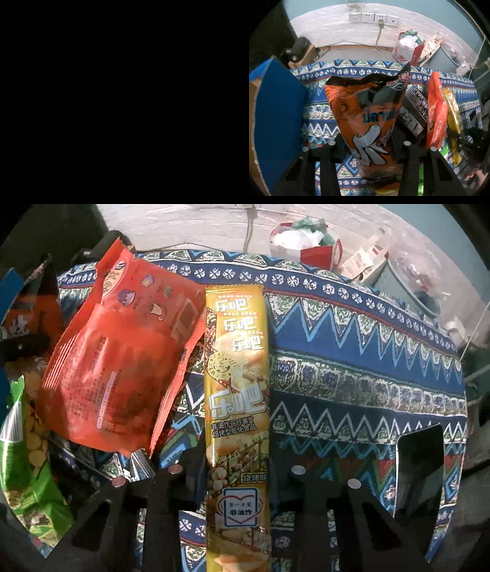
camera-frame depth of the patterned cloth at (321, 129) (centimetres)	13
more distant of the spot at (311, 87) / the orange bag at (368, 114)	spot at (311, 87)
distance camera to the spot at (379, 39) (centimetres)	61
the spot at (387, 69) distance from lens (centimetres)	18
